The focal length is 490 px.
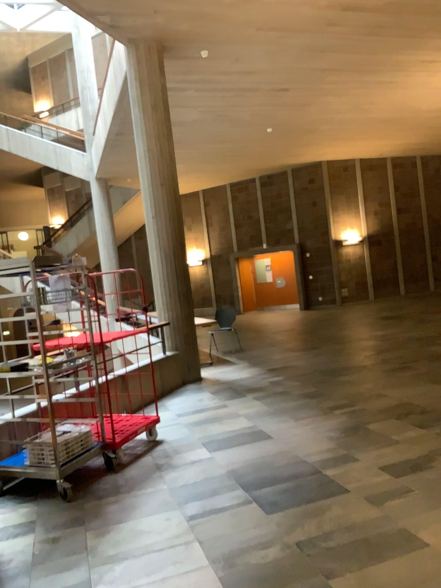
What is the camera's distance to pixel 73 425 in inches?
164

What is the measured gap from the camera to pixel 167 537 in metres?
2.84

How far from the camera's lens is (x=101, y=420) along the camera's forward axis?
14.3ft

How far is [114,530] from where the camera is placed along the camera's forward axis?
9.84 ft

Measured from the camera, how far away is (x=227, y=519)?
117 inches

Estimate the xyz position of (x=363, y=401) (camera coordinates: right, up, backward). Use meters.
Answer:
(1.41, -1.10, -4.93)

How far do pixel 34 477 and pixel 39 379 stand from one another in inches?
34.3

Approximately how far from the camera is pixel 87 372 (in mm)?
4301

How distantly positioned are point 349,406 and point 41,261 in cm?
318

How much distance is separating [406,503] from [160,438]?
2.38 metres

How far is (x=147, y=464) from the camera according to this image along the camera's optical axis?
4027 mm

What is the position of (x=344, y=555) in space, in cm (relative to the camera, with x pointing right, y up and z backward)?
(62, -133, -248)

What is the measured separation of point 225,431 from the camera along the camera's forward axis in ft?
15.1

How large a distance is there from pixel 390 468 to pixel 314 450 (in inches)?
25.8

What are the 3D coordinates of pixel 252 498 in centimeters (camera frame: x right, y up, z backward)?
(20, -134, -320)

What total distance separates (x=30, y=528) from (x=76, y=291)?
180 cm

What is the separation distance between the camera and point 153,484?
142 inches
